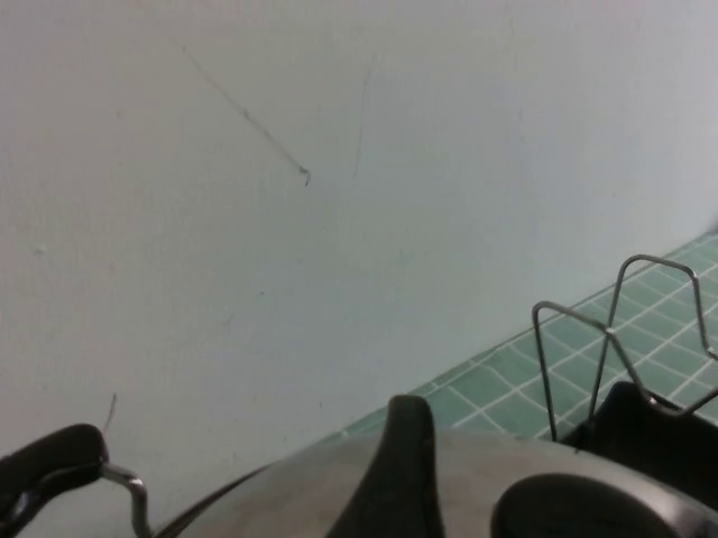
**Question:** How far does point [267, 370] lie from the point of view of this shot? [m] Reply in plain English.
**Answer:** The camera sees point [267, 370] at a depth of 0.404 meters.

**Question:** How far does point [80, 128] lie from the point of view of this shot? [m] Reply in plain English.
**Answer:** The camera sees point [80, 128] at a depth of 0.276 meters.

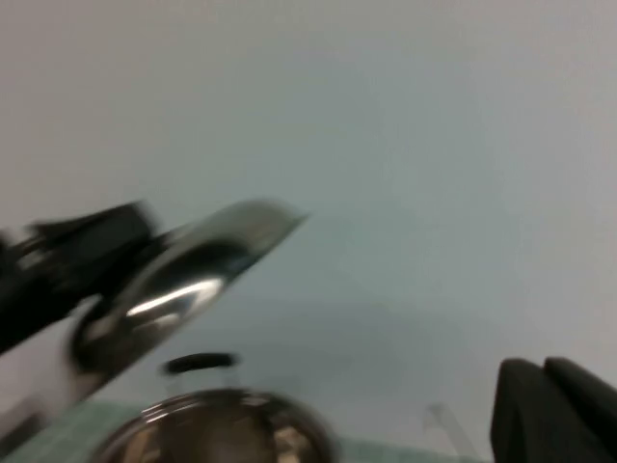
**Question:** How far does point [406, 220] lie from the point of view of this shot? [m] Reply in plain English.
**Answer:** The camera sees point [406, 220] at a depth of 0.579 meters.

**Question:** How far does point [291, 164] lie from the point of view of this shot? [m] Reply in plain English.
**Answer:** The camera sees point [291, 164] at a depth of 0.585 meters.

